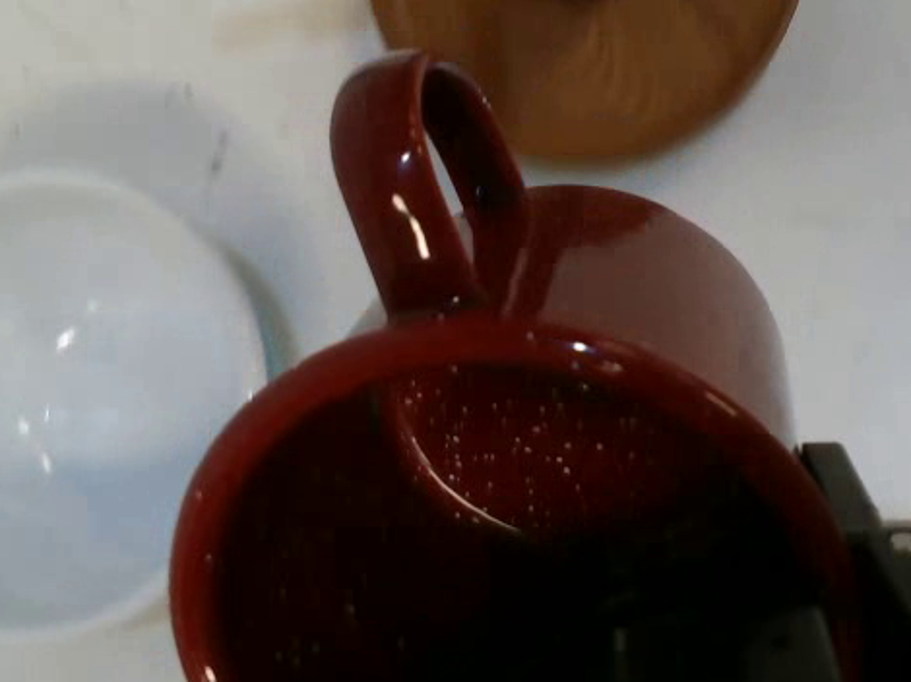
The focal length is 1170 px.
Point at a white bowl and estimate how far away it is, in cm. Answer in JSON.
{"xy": [72, 396], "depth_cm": 42.1}
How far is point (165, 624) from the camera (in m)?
0.410
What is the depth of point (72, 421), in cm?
42.0
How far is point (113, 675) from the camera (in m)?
0.410
